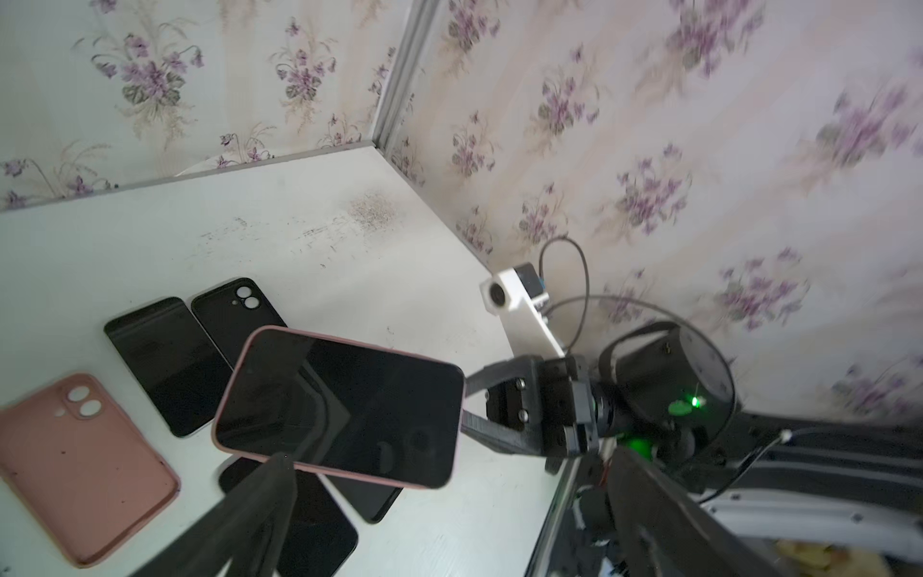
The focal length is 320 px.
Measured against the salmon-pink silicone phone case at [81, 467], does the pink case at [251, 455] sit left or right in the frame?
right

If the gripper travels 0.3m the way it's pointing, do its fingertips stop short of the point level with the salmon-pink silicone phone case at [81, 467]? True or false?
false

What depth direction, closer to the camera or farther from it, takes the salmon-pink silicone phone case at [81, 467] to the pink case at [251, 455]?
closer

